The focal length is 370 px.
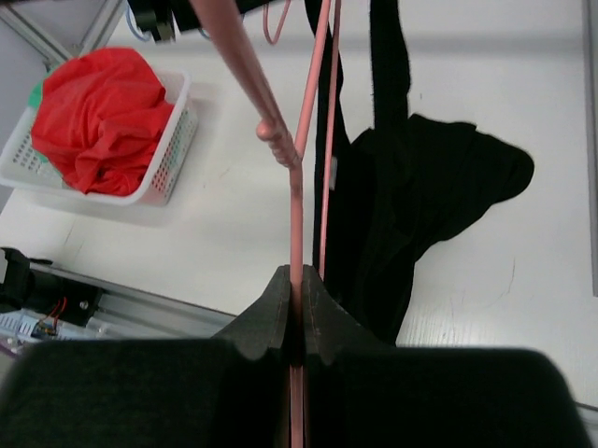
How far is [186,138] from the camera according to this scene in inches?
26.31

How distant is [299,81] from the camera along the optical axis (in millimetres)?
687

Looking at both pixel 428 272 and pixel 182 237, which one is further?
pixel 182 237

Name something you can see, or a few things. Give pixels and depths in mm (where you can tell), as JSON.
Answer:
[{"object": "pink hanger", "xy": [296, 187]}, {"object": "basket", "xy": [177, 121], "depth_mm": 600}]

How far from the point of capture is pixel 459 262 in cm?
49.7

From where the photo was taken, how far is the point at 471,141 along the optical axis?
54.5cm

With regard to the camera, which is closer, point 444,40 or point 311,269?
point 311,269

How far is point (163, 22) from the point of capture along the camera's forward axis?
0.184m

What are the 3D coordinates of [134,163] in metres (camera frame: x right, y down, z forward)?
(-0.263, -0.103, 0.575)

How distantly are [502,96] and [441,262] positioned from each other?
0.292 meters

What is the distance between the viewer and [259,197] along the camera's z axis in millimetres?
617

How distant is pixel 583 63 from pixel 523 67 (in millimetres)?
80

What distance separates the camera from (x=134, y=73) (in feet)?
1.990

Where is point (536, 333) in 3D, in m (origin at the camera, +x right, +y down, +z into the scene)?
(0.291, 0.129, 0.444)

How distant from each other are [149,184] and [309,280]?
507 mm

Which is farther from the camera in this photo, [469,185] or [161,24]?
[469,185]

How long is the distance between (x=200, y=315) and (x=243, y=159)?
281 millimetres

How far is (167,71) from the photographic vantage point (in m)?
0.634
